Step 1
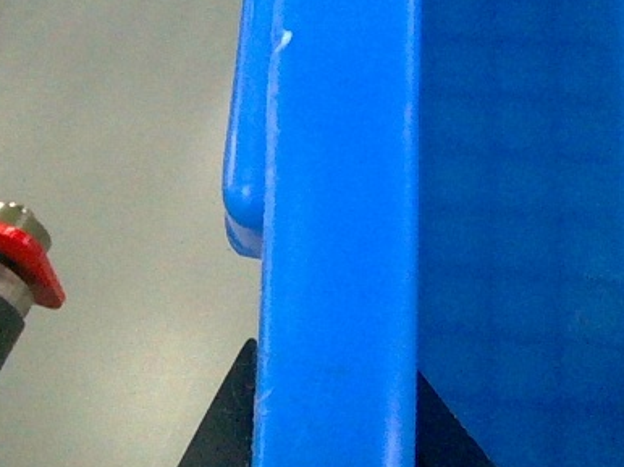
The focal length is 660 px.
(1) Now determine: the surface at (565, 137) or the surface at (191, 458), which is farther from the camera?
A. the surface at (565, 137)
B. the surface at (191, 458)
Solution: A
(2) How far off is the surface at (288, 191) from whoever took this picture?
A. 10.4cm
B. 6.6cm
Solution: B
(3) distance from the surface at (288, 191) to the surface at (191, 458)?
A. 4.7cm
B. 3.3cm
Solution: B
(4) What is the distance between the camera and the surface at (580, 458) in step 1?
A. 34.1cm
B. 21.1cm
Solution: B
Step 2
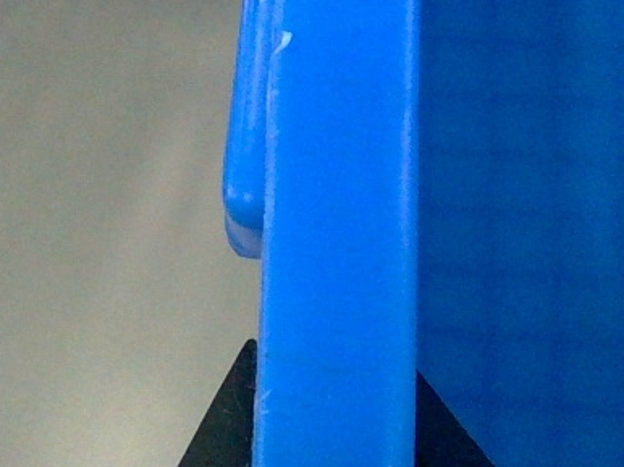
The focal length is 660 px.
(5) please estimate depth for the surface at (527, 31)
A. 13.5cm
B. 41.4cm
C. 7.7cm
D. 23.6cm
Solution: D
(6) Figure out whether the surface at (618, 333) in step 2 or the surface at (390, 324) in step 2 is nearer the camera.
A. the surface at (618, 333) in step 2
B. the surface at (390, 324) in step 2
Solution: B
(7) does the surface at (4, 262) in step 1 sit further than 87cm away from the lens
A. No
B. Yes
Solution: A
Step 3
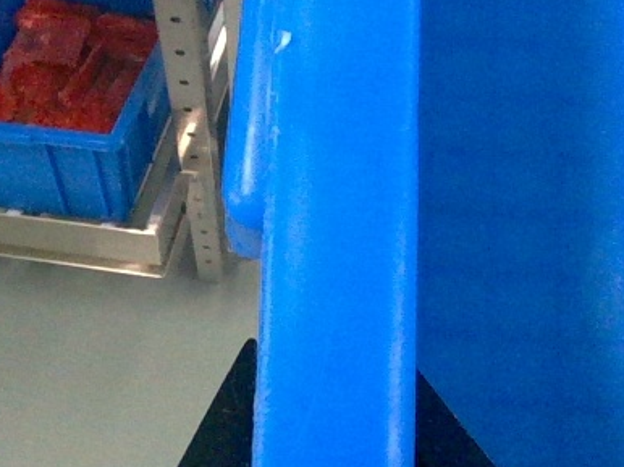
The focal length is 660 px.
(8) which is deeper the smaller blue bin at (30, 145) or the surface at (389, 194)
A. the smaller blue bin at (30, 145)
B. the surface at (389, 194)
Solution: A
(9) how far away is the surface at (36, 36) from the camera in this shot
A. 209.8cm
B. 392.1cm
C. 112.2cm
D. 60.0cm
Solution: C
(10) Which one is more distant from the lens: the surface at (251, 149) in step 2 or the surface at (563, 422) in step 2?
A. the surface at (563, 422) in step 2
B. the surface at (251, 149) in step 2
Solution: A
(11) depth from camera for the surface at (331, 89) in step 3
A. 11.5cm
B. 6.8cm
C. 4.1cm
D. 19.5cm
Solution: B
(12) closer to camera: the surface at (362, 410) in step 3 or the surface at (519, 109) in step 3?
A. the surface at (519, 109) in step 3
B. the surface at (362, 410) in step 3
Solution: B
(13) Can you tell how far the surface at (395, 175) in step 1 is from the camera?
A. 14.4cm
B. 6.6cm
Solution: B
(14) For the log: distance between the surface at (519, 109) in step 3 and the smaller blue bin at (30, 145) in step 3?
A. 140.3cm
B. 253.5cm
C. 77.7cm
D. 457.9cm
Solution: C
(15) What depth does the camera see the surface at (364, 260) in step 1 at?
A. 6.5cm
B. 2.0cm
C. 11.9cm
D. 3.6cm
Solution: A
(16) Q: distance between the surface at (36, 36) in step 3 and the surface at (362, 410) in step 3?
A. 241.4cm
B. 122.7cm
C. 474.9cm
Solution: B
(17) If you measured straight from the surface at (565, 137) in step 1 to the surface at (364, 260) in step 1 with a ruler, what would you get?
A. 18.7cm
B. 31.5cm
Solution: A
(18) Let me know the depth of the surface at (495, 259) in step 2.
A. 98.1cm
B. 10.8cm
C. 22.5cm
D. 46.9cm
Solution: C
